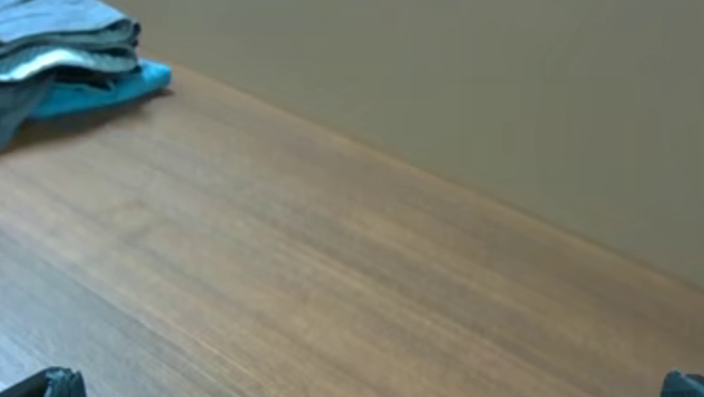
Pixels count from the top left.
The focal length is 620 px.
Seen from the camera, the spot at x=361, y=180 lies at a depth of 625 millimeters.
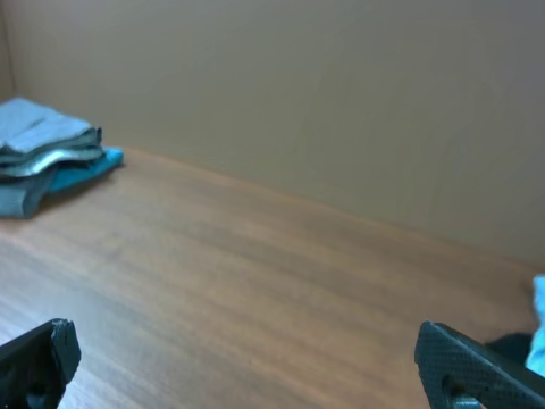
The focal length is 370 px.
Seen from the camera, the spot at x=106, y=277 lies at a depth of 418 millimeters.
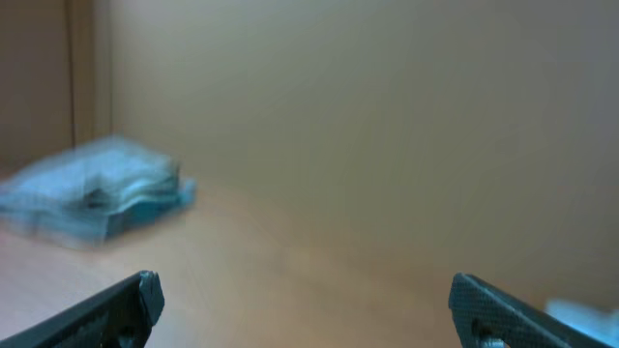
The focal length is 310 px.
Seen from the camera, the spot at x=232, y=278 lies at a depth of 460 millimeters.
